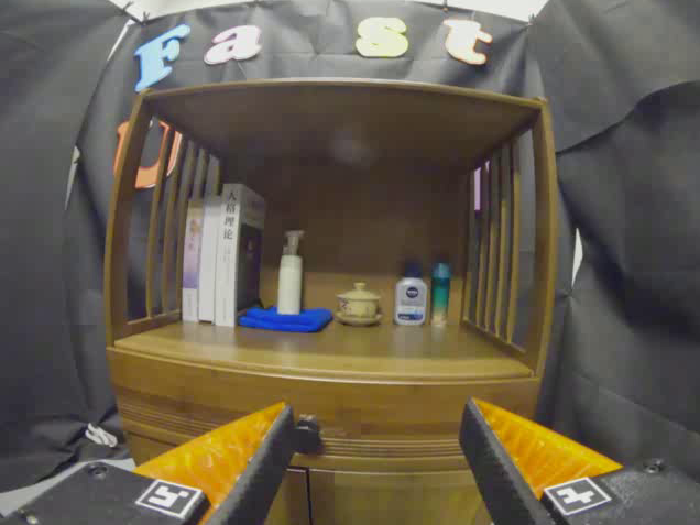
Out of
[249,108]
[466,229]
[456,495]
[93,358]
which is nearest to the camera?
[456,495]

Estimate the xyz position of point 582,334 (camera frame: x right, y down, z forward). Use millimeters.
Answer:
(644, 229, 813)

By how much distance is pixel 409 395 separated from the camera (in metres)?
0.352

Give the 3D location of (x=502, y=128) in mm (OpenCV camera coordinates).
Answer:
(226, -236, 465)

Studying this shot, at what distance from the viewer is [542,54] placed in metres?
0.968

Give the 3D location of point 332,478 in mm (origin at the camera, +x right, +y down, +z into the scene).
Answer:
(-27, 292, 345)

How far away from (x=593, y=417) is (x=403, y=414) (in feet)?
2.291

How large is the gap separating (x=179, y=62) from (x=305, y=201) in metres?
0.978

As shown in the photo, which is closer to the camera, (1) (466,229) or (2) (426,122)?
(2) (426,122)

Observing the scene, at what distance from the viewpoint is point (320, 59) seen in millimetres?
1033

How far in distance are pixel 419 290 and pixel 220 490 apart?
623 millimetres

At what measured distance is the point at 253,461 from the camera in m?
0.094

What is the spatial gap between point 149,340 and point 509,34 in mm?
1624

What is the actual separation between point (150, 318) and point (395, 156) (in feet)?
1.773

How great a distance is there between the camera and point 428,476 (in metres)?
0.341

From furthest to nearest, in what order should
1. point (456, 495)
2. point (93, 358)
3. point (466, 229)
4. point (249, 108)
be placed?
point (93, 358), point (466, 229), point (249, 108), point (456, 495)

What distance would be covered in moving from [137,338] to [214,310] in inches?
6.54

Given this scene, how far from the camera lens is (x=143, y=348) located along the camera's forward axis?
38.0cm

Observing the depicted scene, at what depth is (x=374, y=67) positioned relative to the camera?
1.040 meters

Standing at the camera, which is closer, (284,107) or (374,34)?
(284,107)

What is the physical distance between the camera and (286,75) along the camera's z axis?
1.025 metres

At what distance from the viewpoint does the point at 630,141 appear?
0.627 m
